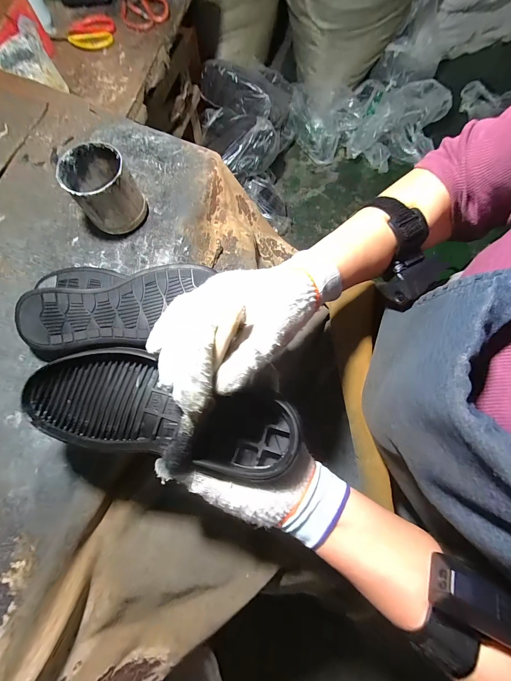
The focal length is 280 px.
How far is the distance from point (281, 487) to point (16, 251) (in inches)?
20.72

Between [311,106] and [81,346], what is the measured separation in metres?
1.269

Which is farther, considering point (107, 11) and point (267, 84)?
point (267, 84)

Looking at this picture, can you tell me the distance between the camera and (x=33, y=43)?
53.6 centimetres

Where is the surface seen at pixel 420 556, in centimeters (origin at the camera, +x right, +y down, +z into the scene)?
(13.5, 17.7, 22.7)

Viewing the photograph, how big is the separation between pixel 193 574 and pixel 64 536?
16.4 cm

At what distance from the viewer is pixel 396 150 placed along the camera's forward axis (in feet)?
3.631

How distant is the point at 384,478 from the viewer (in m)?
0.290

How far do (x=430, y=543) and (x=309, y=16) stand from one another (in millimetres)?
1544

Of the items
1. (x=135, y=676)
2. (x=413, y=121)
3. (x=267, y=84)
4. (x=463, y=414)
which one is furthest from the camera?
(x=413, y=121)

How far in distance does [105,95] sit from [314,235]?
706 mm

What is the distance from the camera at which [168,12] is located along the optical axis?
65.9 cm

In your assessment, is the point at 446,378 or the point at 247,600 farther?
the point at 247,600

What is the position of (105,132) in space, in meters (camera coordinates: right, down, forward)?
(-0.274, -0.381, 0.505)

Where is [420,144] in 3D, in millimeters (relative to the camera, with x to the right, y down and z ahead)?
(658, -782, 1106)

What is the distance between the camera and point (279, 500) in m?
0.243

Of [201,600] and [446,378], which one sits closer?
[446,378]

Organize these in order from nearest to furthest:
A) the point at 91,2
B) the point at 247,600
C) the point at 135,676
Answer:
the point at 247,600
the point at 135,676
the point at 91,2

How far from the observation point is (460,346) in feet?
0.554

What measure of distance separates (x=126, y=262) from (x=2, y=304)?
0.655 feet

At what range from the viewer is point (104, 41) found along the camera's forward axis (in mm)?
639

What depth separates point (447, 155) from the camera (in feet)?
0.881

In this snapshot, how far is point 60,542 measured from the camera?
1.098 feet
